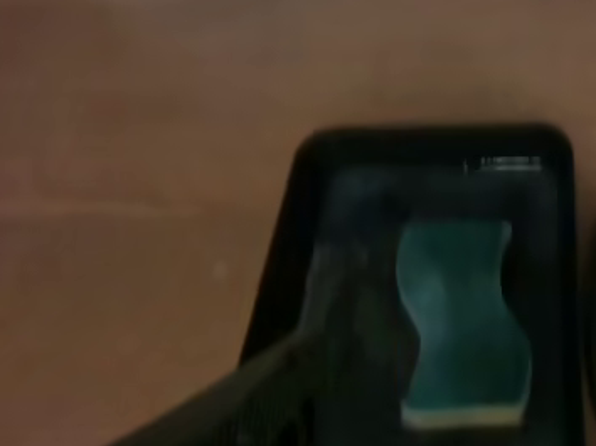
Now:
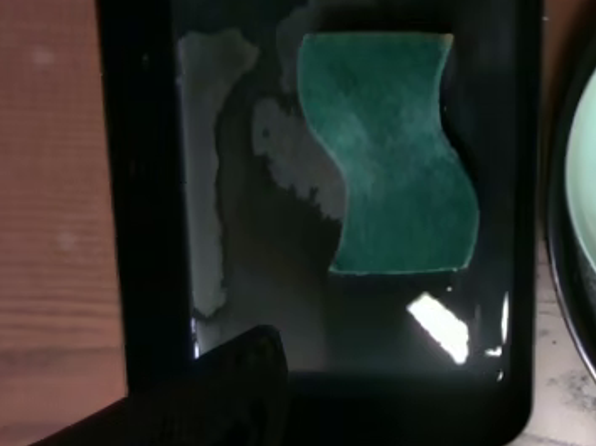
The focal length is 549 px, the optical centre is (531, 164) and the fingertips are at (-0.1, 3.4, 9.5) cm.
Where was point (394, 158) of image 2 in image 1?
[463, 309]
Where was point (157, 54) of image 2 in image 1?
[301, 255]
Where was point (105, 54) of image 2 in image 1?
[269, 255]
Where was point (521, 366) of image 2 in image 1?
out of view
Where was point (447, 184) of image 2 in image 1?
[504, 331]
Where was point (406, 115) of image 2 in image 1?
[474, 277]
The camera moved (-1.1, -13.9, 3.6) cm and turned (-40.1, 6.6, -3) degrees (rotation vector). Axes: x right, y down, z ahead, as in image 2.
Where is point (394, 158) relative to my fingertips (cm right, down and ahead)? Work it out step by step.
Match in image 1: (463, 309)
Lens distortion: small
With the camera's turn undone = (463, 309) rotated by (40.1, -6.6, 3) degrees = (390, -104)
Parallax in y = -104 - 158 = -262 px
Pixels from centre = -104 - 164 = -268 px
Depth = (focal length * move down - pixels from centre * move ahead) / parallax = (549 * (-13.9) - (-268) * 3.6) / (-262) = (-7631.1 - (-964.8)) / (-262) = -6666.3 / (-262) = 25.4 cm
Right of the camera = (x - centre x) * depth / focal length = (394 - 531) * 25.4 / 549 = -6.3 cm
Down from the camera = (y - centre y) * depth / focal length = (158 - 164) * 25.4 / 549 = -0.3 cm
From the fingertips = (right, down, depth) - fingertips = (-6.3, -0.3, 25.4) - (-0.1, 3.4, 9.5) = (-6.2, -3.7, 15.9) cm
Between the fingers? no
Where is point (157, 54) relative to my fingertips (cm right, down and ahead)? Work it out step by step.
Match in image 1: (301, 255)
Lens distortion: small
With the camera's turn undone = (301, 255) rotated by (40.1, -6.6, 3) degrees = (181, -189)
Parallax in y = -189 - 54 = -243 px
Pixels from centre = -189 - 164 = -353 px
Depth = (focal length * move down - pixels from centre * move ahead) / parallax = (549 * (-13.9) - (-353) * 3.6) / (-243) = (-7631.1 - (-1270.8)) / (-243) = -6360.3 / (-243) = 26.2 cm
Right of the camera ~ -18.1 cm
Down from the camera ~ -5.3 cm
From the fingertips = (right, down, depth) - fingertips = (-18.1, -5.3, 26.2) - (-0.1, 3.4, 9.5) = (-18.0, -8.7, 16.7) cm
Between the fingers? no
